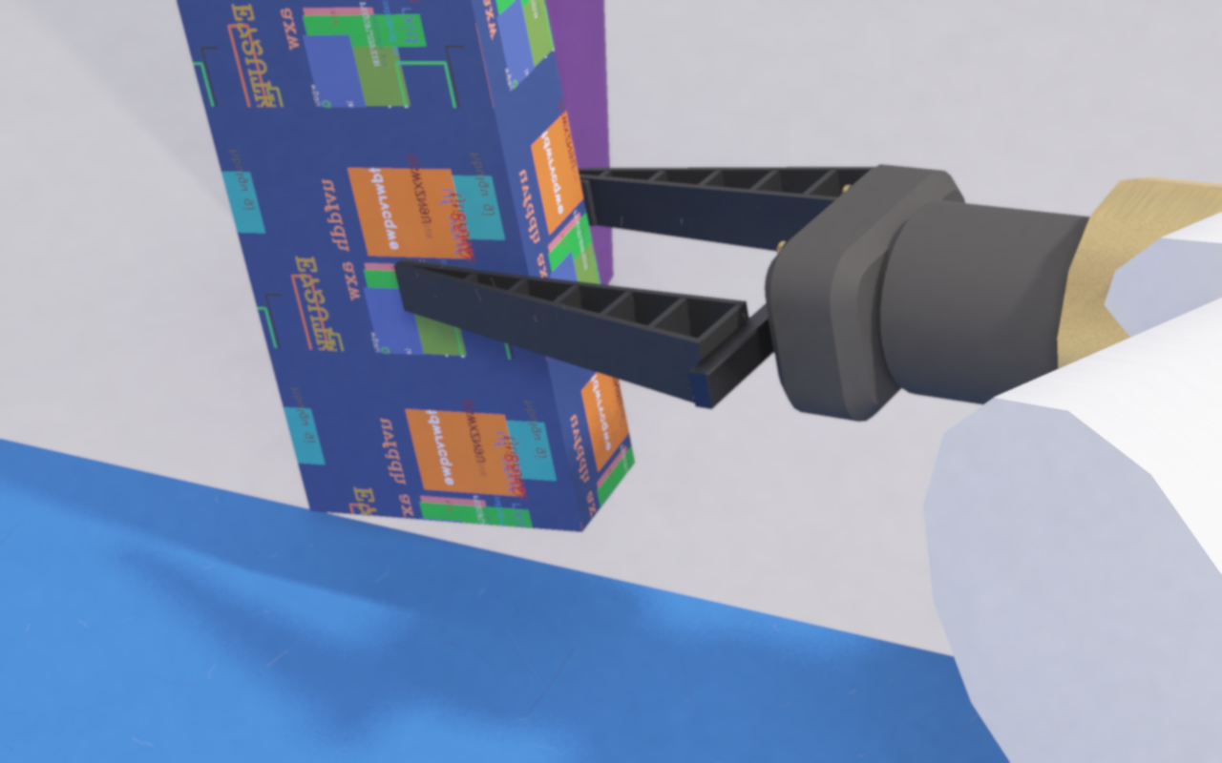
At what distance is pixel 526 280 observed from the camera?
0.756 metres

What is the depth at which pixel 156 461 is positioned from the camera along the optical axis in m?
2.324

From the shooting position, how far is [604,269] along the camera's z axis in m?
2.490

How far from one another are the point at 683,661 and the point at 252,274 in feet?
0.574

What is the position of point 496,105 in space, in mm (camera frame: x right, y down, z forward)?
(-31, -75, 762)

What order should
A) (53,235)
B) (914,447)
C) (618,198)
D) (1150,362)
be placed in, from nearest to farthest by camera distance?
1. (1150,362)
2. (618,198)
3. (914,447)
4. (53,235)

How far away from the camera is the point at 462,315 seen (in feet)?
2.524

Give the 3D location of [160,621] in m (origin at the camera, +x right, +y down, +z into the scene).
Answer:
(-0.140, 0.075, 0.873)

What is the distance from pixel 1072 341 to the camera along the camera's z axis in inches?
26.00

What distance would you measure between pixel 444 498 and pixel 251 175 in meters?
0.113

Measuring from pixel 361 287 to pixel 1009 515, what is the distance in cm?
33.8

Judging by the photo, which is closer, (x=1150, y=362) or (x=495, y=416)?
(x=1150, y=362)

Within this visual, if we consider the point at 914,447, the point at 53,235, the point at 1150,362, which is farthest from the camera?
the point at 53,235

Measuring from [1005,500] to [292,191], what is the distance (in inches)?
13.57

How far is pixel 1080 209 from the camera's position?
2.591m

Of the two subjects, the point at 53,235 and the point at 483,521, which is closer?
the point at 483,521

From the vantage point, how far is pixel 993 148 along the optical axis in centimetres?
268.1

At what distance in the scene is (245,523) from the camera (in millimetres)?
911

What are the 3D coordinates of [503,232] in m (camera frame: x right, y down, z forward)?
(-0.030, -0.042, 0.780)

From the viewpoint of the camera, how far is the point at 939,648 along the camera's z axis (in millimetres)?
2111

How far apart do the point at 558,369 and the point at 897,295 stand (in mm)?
137

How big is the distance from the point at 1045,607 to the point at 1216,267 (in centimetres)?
13.6

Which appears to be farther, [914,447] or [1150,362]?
[914,447]
